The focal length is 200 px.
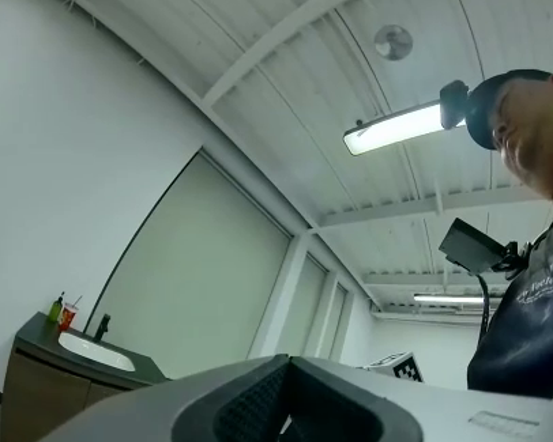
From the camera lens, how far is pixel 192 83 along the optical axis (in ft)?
4.978

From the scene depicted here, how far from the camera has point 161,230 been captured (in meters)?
1.516

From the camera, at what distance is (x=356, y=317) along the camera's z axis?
133.82 inches

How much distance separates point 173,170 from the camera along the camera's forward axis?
1527mm

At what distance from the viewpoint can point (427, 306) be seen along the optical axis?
11.063 feet

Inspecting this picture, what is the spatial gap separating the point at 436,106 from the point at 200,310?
219.6 centimetres

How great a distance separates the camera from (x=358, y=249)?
2870 mm

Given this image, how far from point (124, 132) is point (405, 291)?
4.492 m

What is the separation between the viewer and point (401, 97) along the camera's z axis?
3.998ft

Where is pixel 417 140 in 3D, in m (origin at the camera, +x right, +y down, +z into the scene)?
(1.082, -0.669, 1.407)

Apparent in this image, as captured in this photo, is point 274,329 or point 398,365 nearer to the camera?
point 398,365

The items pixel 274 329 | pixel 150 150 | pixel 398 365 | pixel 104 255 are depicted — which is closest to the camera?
pixel 398 365

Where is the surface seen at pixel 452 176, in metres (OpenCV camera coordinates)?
(1.516, -0.454, 1.470)

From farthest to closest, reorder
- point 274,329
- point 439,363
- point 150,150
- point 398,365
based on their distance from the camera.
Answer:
point 439,363
point 274,329
point 150,150
point 398,365

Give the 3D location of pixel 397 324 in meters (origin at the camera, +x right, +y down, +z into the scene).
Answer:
(2.671, 2.203, 3.717)

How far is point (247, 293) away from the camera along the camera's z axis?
1.991 meters

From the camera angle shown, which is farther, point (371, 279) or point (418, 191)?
point (371, 279)

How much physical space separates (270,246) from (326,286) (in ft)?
4.259

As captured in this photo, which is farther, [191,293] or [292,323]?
[292,323]

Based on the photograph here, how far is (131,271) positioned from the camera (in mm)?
1294

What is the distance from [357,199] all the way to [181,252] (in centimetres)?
180.7

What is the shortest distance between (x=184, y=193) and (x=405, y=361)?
1.834 metres

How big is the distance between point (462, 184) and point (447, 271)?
5.483ft
